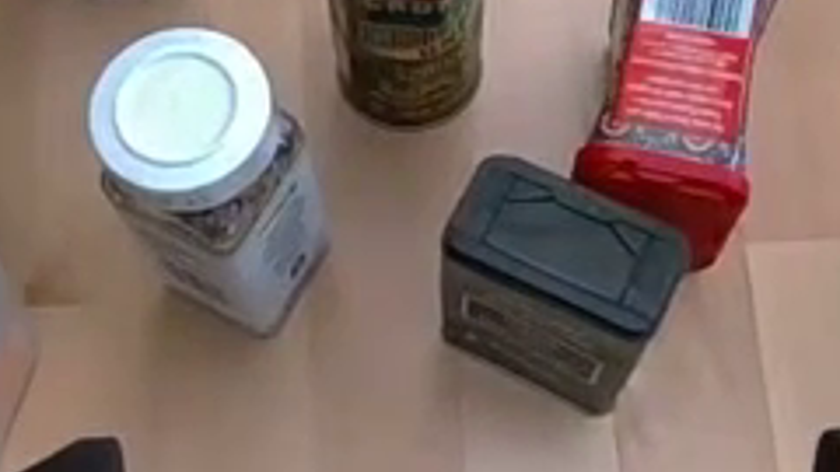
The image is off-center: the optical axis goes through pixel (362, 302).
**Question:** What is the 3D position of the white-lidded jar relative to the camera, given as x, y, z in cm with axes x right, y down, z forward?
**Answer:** -3.8, -2.8, 26.9

